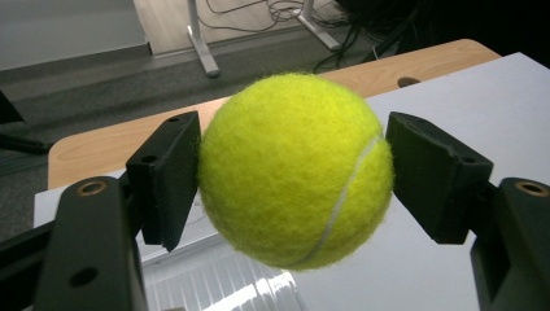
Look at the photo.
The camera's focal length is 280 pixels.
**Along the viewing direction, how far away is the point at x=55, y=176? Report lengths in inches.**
about 13.1in

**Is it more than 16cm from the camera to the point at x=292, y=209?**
no

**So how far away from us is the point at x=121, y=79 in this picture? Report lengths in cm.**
about 147.1cm

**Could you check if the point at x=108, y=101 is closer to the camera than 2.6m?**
yes

